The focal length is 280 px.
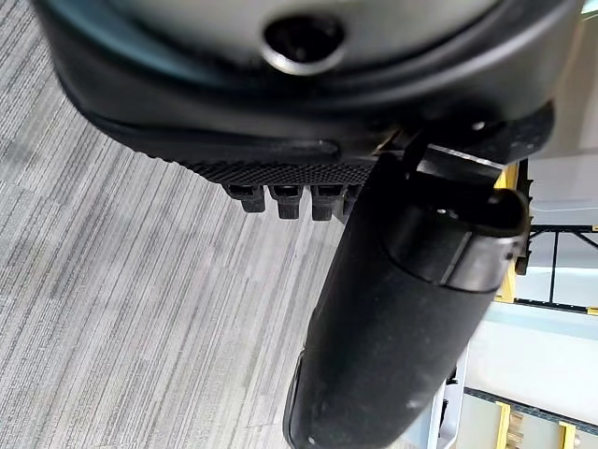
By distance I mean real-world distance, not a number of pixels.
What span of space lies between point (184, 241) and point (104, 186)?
20.9cm

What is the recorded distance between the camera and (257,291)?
931 millimetres

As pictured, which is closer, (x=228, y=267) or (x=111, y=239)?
(x=111, y=239)

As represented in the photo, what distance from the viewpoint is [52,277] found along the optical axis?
1.706 ft

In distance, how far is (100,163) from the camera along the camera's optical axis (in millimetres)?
562

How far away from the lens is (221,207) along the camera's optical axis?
0.796 meters

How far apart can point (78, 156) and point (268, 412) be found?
947 mm

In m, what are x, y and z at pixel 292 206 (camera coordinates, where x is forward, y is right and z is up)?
(0.160, -0.012, 0.017)

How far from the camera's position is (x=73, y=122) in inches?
20.58

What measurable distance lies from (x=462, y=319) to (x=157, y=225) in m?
0.717

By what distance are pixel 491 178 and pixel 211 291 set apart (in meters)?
0.818

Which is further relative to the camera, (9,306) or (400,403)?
(9,306)

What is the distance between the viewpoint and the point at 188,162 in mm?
75

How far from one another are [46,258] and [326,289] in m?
0.652

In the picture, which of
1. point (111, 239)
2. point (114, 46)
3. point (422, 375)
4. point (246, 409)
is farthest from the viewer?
point (246, 409)

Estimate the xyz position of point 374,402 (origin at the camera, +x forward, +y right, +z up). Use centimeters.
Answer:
(7.7, 1.6, -4.5)

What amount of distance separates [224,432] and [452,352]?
101.8 cm

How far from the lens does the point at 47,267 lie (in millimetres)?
513

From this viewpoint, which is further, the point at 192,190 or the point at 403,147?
the point at 192,190

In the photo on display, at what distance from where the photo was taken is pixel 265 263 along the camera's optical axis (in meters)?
0.954

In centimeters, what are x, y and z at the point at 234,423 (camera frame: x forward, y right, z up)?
(88.7, -24.8, -58.5)

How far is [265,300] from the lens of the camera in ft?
3.174

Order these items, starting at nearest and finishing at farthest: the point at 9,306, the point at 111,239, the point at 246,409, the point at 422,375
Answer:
1. the point at 422,375
2. the point at 9,306
3. the point at 111,239
4. the point at 246,409
